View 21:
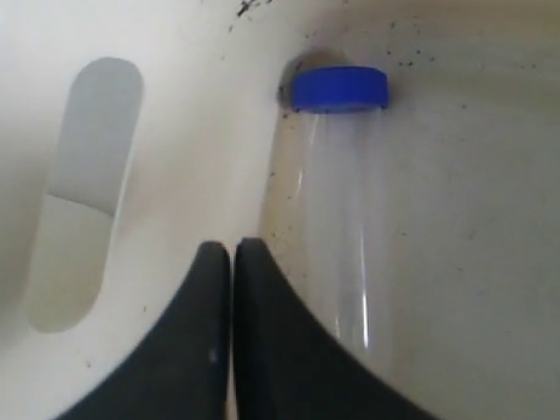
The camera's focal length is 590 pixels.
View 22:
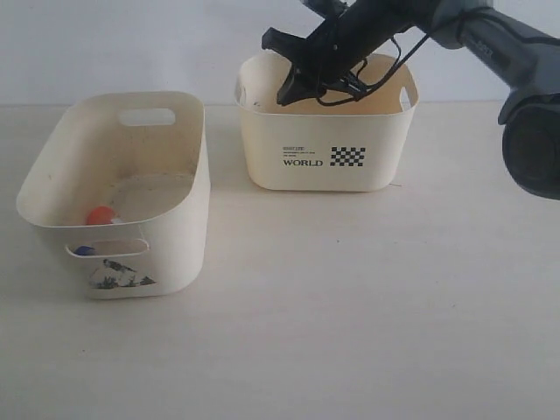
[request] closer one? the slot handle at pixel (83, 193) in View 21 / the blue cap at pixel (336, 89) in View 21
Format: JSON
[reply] {"result": "blue cap"}
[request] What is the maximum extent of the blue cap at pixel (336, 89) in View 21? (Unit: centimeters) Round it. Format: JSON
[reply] {"result_cm": 3}
